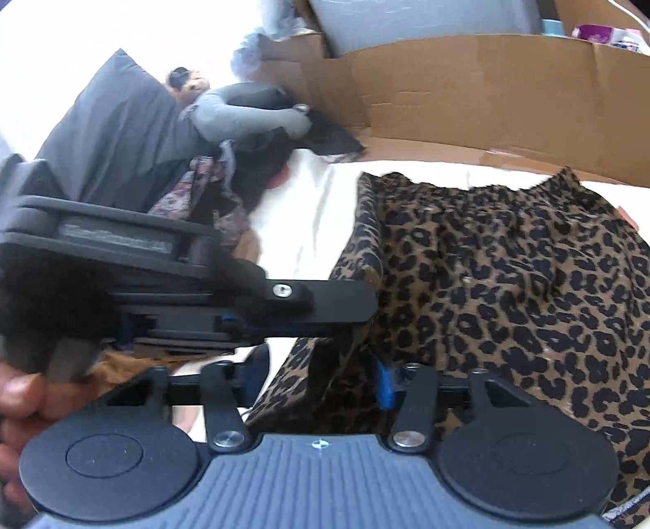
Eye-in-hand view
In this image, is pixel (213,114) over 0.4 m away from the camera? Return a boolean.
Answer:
True
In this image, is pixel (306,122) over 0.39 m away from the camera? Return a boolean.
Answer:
True
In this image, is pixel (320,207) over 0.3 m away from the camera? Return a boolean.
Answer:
True
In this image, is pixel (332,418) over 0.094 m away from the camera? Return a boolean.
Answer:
True
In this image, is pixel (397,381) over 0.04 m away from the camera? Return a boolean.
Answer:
True
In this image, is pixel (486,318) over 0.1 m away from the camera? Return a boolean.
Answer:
True
